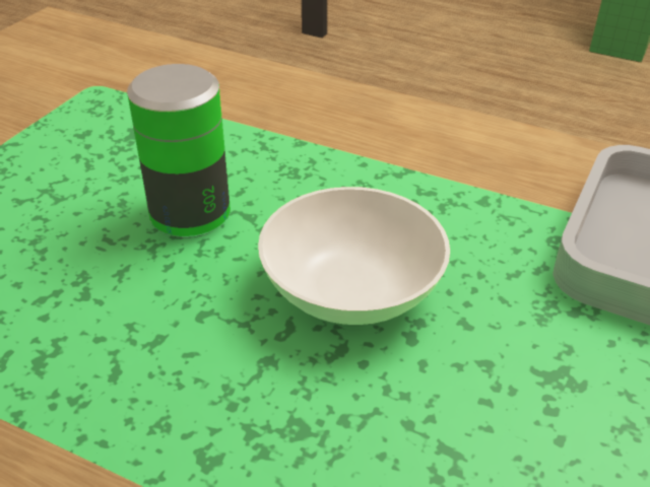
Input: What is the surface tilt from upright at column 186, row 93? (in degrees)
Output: 90
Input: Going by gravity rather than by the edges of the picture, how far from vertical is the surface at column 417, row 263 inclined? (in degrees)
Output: 43
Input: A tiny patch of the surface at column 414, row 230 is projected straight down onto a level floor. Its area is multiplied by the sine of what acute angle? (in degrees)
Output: 28
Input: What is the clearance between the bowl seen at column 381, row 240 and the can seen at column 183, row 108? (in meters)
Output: 0.057
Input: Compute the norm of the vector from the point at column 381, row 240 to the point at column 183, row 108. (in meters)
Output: 0.178
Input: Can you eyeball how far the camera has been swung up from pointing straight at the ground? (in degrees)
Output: 50
